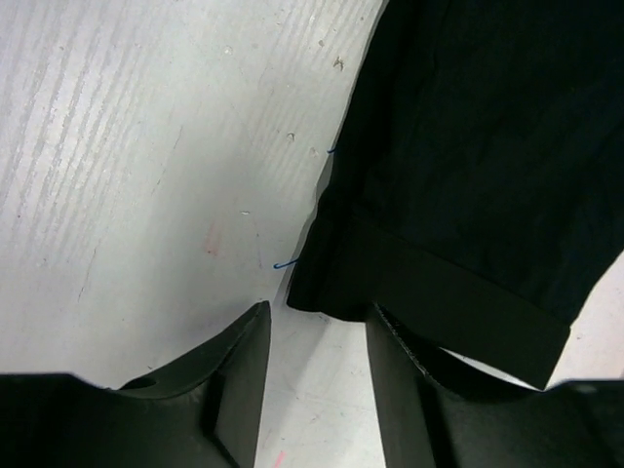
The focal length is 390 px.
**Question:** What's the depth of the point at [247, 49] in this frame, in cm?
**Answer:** 12.9

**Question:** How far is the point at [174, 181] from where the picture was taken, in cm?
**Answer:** 13.3

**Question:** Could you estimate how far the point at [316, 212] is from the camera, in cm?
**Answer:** 15.4

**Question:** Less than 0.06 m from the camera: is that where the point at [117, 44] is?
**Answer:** no

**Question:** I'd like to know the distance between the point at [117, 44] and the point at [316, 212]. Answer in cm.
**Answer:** 8.7

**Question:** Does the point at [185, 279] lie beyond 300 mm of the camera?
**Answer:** no

